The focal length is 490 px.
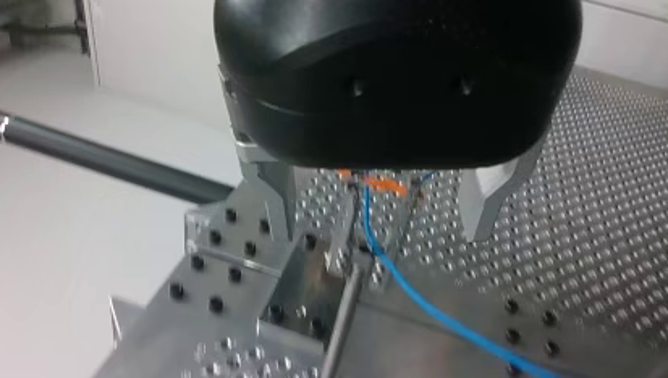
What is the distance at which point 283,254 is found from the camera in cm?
39.3

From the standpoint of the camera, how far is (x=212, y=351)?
1.036 ft

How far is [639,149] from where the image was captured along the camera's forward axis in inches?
26.24

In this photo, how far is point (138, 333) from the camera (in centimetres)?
31.7

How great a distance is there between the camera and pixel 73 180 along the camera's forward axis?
1.432 m

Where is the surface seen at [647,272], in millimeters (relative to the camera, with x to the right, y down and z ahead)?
(297, 79, 460)

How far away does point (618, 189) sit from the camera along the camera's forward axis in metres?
0.573

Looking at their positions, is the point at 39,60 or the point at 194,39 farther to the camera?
the point at 39,60

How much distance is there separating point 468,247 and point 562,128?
33.5 centimetres

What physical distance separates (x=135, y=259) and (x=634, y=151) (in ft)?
3.650

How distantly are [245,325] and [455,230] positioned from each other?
22.2cm

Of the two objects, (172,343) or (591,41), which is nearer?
(172,343)

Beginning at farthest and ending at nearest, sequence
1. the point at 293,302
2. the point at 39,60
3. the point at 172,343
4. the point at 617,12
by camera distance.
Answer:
the point at 39,60
the point at 617,12
the point at 293,302
the point at 172,343

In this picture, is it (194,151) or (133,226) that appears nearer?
(133,226)

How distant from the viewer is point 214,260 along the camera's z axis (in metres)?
0.376

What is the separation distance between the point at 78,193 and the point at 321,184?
115.4 centimetres

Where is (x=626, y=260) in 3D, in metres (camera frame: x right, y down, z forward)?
(0.283, 0.070, 0.470)

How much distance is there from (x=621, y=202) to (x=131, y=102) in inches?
65.21

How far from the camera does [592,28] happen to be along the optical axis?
1327mm

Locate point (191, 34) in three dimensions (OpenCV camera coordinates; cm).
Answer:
(-45.8, -49.7, 161.2)

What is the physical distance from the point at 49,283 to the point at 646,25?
1.629 m

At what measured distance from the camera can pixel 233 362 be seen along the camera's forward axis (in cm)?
31.3

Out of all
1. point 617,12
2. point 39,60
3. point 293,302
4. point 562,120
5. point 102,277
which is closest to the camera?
point 293,302
